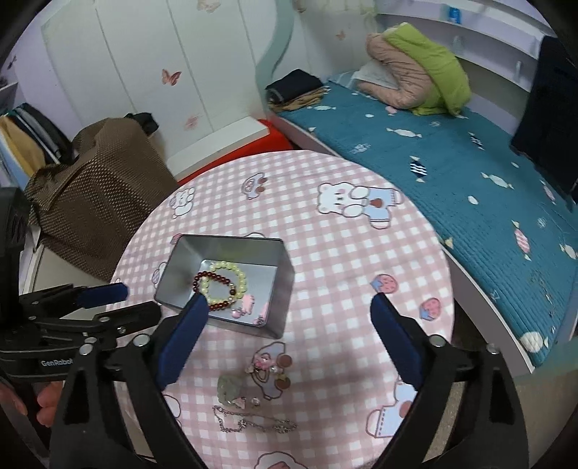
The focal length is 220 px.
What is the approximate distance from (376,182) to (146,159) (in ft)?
3.003

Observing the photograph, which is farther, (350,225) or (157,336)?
(350,225)

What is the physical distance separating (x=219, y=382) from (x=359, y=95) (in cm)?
156.5

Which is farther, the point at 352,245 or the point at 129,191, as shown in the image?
the point at 129,191

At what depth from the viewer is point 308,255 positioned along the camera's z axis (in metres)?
0.290

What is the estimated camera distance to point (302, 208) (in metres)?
0.339

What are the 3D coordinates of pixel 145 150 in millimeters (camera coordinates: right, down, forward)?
(-634, -375, 788)

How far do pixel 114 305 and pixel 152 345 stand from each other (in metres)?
0.366

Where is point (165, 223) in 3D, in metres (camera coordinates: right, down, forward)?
(-0.238, -0.021, 0.389)

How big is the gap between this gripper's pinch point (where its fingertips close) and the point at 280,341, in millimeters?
132

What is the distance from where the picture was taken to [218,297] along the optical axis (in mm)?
276

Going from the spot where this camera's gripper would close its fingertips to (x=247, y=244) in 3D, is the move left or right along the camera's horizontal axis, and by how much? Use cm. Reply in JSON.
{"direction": "left", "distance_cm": 4.7}

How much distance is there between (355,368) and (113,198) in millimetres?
791

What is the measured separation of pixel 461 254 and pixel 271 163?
57.7cm

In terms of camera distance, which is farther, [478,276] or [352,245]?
[478,276]

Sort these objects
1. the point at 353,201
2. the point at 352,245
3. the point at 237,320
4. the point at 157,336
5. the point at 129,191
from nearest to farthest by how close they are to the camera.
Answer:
the point at 157,336
the point at 237,320
the point at 352,245
the point at 353,201
the point at 129,191

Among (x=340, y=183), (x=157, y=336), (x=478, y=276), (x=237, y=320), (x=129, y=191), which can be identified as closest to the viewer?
(x=157, y=336)

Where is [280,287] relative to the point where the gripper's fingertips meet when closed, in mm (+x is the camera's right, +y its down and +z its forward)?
(-9, 16, 89)

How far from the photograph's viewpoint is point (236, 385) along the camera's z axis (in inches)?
8.13

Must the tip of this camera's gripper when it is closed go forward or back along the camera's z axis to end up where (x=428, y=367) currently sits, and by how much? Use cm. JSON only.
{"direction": "back", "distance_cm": 7.2}

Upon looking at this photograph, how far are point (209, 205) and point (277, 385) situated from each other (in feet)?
1.037

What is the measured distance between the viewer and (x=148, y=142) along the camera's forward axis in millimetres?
837

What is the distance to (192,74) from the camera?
976 mm

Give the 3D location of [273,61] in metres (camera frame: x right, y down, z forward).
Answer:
(-0.095, -1.120, 1.120)

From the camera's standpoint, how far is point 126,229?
64.4 centimetres

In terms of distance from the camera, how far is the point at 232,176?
0.426m

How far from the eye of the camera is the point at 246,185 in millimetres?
399
